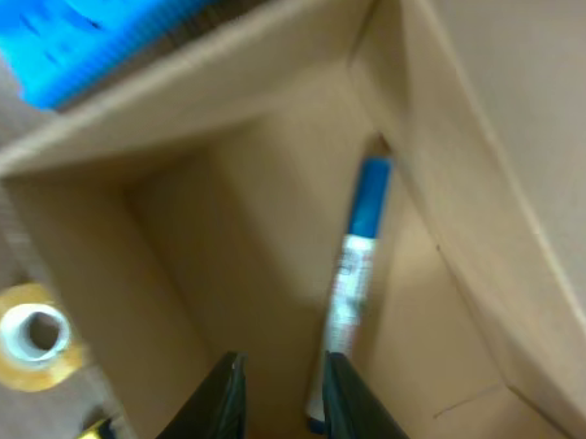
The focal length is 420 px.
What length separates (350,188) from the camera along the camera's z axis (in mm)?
214

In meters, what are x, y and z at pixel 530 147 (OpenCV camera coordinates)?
(0.064, -0.020, 0.114)

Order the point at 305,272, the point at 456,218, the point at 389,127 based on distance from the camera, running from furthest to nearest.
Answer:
1. the point at 305,272
2. the point at 389,127
3. the point at 456,218

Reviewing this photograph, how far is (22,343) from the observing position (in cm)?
21.2

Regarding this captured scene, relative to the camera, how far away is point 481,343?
0.218 m

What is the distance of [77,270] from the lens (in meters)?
0.138

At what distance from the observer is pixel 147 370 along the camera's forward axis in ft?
0.494

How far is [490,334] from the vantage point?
20.4 cm

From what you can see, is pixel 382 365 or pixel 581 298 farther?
pixel 382 365

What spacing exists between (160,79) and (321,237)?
0.123 meters

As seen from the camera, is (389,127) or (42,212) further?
(389,127)

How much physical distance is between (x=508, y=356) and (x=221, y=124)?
16.9 cm

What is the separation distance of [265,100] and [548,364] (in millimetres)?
153

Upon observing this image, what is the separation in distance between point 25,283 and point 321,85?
18.7cm

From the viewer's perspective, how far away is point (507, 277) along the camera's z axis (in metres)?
0.149

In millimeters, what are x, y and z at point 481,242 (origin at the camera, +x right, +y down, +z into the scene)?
(70, 8, 157)

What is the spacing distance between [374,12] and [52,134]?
0.357 feet

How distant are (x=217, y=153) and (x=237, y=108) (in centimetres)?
4.1

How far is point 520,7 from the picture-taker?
12.3cm

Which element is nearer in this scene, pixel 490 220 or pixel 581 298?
pixel 581 298

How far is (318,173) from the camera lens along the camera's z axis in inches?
8.41

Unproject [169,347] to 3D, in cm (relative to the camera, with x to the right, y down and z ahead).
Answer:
(-5.2, 5.4, 17.8)

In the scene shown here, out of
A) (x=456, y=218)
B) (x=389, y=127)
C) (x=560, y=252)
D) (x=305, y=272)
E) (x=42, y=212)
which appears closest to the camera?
(x=560, y=252)
